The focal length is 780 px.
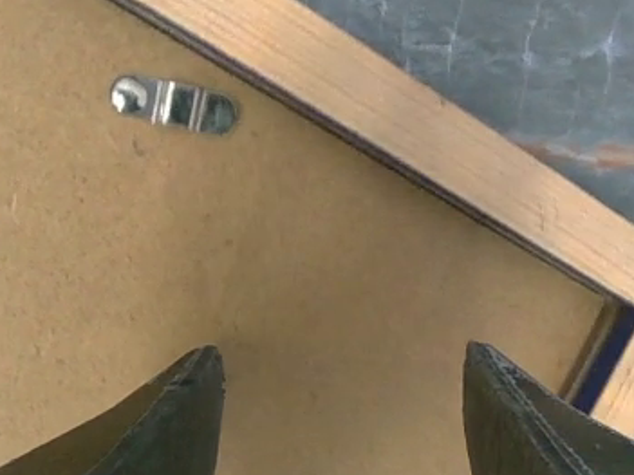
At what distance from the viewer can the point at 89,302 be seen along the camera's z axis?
150mm

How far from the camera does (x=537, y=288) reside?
0.177m

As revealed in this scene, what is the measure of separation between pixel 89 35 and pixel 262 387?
3.00 inches

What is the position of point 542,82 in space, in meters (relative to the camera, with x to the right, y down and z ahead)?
(0.051, -0.035, 0.176)

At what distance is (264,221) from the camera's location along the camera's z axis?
0.158 metres

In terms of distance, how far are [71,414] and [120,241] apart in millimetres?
35

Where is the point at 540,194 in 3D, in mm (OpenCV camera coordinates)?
(48, -9, 164)

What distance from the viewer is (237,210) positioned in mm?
156

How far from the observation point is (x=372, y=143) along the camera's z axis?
153mm

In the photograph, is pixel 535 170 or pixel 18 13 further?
pixel 535 170

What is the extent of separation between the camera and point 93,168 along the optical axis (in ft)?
0.484

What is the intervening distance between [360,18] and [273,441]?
9.0 centimetres

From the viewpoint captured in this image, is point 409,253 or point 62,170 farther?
point 409,253

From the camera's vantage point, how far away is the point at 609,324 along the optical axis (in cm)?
18.2

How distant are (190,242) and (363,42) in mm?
55

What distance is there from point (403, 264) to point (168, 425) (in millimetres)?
75

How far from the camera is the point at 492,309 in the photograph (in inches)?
6.88

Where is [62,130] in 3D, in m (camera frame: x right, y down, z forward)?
(-0.047, -0.019, 0.145)

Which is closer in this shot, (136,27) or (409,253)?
(136,27)

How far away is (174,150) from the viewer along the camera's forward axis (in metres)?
0.151
